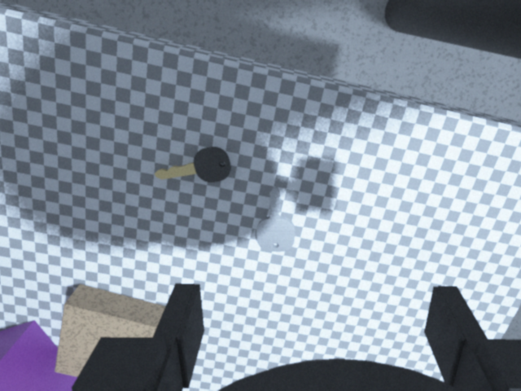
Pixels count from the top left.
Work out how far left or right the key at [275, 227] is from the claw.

The side offset from the fingertips to the key at [275, 227] works out to 20 millimeters to the left.

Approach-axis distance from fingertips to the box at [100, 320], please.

Along the gripper's pointing direction, the box at [100, 320] lies ahead of the fingertips by 99 millimeters.

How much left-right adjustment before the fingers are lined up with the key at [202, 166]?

The side offset from the fingertips to the key at [202, 166] works out to 63 millimeters to the left.

